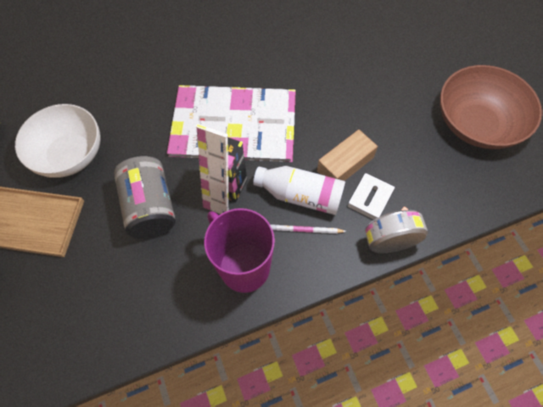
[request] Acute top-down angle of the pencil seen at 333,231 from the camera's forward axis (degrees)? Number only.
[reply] 85
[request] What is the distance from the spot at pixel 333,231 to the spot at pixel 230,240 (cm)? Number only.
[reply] 16
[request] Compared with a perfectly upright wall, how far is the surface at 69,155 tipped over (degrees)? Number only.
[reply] 90
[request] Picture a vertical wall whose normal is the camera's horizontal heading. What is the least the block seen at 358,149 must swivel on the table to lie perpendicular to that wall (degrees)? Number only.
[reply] 51
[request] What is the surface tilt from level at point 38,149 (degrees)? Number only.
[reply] 37
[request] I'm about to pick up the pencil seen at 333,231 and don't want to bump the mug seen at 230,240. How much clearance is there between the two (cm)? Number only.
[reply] 3
